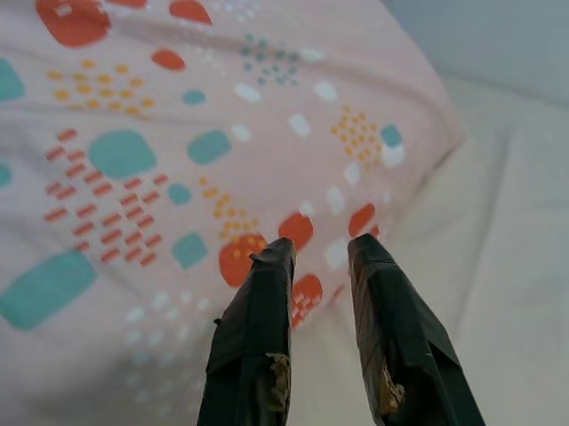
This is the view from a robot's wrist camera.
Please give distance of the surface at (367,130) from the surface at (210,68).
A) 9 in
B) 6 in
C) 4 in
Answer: B)
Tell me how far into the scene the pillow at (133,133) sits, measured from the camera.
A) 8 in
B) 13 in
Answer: A)
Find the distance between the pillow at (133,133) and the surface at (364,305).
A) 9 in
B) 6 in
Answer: B)
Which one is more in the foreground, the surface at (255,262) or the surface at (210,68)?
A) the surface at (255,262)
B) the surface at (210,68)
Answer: A)
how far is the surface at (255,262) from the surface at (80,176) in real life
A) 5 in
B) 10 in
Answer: A)
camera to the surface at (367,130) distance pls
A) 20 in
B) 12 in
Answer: B)
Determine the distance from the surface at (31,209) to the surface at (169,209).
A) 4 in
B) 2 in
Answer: B)
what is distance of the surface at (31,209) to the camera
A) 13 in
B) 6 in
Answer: B)
